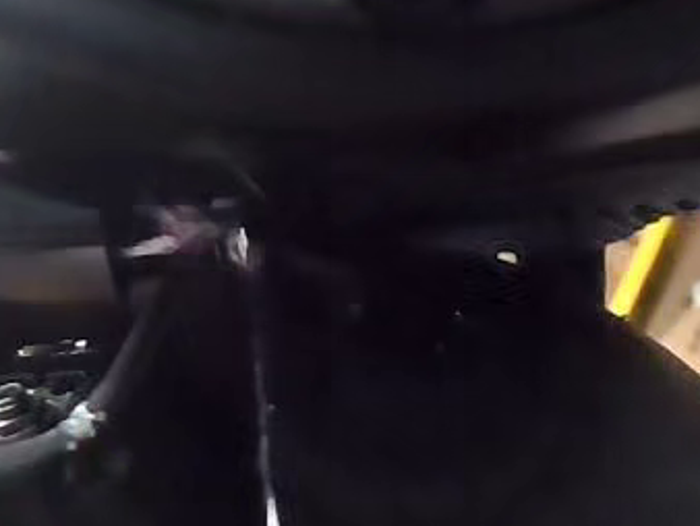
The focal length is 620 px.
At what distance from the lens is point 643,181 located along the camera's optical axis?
2.55 inches

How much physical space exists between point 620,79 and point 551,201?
0.64 inches

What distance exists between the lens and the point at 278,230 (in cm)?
7.1

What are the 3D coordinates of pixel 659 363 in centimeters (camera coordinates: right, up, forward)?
(4.0, -1.3, 8.0)

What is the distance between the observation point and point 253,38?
0.051 metres

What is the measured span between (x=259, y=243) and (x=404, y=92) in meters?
0.026

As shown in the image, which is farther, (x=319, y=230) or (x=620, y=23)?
(x=319, y=230)

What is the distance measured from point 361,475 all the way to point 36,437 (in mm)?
34

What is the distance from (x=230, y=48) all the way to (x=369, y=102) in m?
0.012

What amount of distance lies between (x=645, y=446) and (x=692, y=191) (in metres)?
0.029

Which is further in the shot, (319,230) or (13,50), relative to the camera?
(319,230)

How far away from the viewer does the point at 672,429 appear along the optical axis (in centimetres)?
7.2

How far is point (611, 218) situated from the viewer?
0.072m

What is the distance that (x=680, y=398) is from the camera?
7.6cm

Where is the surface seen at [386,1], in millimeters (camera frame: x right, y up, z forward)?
(3, 19, 50)

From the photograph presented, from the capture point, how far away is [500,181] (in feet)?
0.209

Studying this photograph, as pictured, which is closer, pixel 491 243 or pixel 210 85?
pixel 210 85

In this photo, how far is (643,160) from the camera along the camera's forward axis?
0.202 ft

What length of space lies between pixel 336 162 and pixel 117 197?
0.022 m

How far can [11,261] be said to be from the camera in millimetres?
63

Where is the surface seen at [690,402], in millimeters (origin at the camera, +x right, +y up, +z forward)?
(42, -17, 76)
